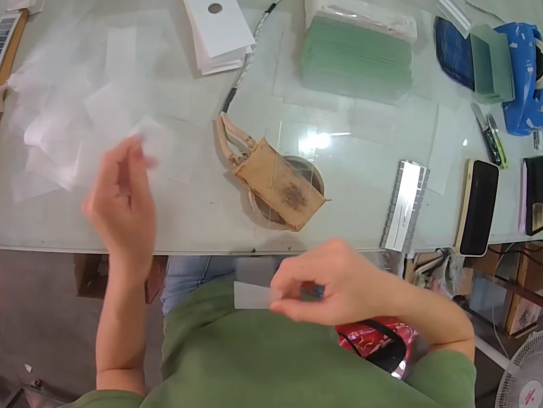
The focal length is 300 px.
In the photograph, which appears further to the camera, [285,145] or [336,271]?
[285,145]

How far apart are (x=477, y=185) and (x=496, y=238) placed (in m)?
0.139

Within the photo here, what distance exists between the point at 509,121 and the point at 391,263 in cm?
65.7

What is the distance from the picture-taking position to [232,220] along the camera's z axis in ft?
1.210

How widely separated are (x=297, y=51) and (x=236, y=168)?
17.9 cm

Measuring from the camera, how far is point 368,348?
0.782 meters

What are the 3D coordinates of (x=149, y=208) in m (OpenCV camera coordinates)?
(-0.115, 0.003, 0.263)

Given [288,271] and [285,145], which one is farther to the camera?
[285,145]

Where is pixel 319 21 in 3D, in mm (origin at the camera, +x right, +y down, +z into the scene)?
(60, -225, 311)

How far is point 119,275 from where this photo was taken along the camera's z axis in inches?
10.58

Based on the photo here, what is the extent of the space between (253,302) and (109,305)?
16.8 cm

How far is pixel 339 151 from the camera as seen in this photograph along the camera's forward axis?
1.240ft

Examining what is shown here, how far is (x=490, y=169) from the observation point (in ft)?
1.306

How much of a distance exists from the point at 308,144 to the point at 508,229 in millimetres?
439

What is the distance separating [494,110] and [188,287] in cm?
64.6

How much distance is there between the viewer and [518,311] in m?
0.868

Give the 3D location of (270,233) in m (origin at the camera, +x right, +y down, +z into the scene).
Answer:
(-0.001, 0.038, 0.378)

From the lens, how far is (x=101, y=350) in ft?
0.966

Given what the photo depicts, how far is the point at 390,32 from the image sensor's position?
0.309 meters

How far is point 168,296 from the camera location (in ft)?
1.632
